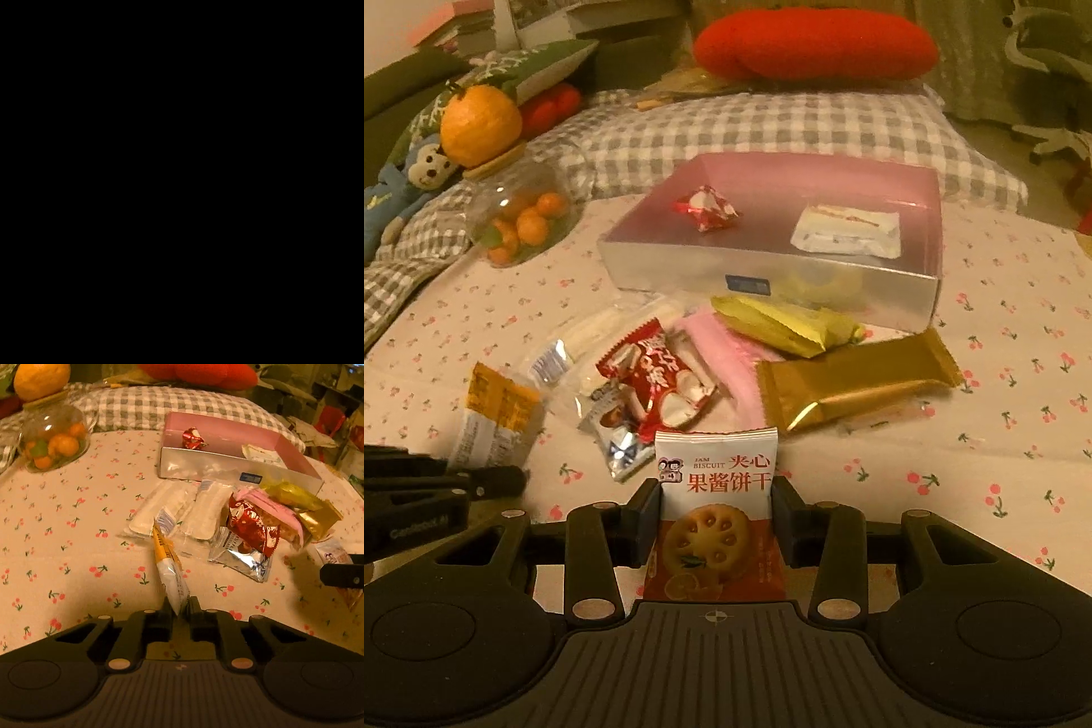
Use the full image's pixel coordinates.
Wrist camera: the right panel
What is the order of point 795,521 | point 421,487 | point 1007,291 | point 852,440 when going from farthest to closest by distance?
point 1007,291 → point 852,440 → point 421,487 → point 795,521

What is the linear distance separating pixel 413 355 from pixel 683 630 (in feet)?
1.509

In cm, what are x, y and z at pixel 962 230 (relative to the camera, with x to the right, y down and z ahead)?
(22.3, -12.9, 33.8)

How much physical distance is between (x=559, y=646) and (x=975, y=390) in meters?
0.248

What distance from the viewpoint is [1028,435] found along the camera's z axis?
193 millimetres

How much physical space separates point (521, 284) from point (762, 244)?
0.834 feet

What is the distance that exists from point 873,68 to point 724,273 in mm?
422

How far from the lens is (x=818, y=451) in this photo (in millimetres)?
212

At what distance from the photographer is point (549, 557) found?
3.27 inches

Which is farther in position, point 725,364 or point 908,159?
point 908,159

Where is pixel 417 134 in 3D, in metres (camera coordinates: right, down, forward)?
(-0.575, -0.445, 0.533)

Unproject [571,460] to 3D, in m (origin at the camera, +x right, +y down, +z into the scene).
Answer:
(-0.095, 0.058, 0.236)

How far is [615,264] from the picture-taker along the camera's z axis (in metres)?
0.329

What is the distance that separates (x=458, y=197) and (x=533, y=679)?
0.680 metres

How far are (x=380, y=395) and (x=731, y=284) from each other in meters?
0.381

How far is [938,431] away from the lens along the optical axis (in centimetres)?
20.8

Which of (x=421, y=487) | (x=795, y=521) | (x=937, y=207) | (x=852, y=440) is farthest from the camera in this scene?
(x=937, y=207)

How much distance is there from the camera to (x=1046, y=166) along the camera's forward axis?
47.06 inches

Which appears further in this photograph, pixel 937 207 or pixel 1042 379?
pixel 937 207

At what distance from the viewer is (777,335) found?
209 mm

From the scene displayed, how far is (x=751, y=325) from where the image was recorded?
217 millimetres

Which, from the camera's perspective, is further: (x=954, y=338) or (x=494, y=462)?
(x=954, y=338)

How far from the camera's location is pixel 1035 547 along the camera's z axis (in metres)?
0.150
